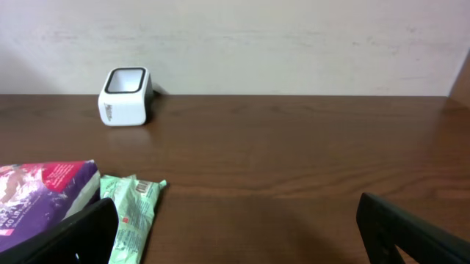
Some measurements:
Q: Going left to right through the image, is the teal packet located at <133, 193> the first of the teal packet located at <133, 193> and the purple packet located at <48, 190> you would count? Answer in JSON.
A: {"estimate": "no"}
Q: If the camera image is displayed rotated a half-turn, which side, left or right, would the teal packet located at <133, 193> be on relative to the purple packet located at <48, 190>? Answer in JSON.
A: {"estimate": "left"}
